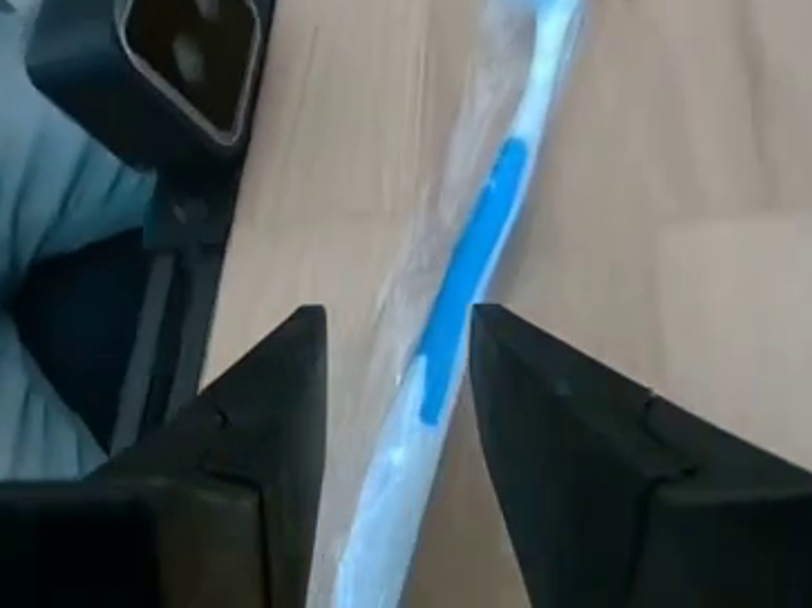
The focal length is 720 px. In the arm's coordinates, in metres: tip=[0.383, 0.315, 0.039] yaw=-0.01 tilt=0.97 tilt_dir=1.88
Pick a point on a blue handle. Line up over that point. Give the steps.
Blue handle: at (468, 262)
Going straight down, the gripper lands at: (444, 379)
Error right in the picture ≈ 0.007 m
Error up in the picture ≈ 0.022 m
Picture right, in the arm's axes = (cos(yaw), sin(yaw)) = (cos(-0.01), sin(-0.01)) = (1.000, -0.010)
Picture up, in the arm's axes = (-sin(yaw), cos(yaw)) = (0.010, 1.000)
Move = error right * picture right + error up * picture up = 0.007 * (1.000, -0.010) + 0.022 * (0.010, 1.000) = (0.007, 0.022) m
Goal = tip + move = (0.383, 0.315) + (0.007, 0.022) = (0.390, 0.337) m
Distance to move = sqrt(0.007^2 + 0.022^2) = 0.023 m
Lined up to begin with (within 0.02 m)? 0.023 >= 0.02, so no
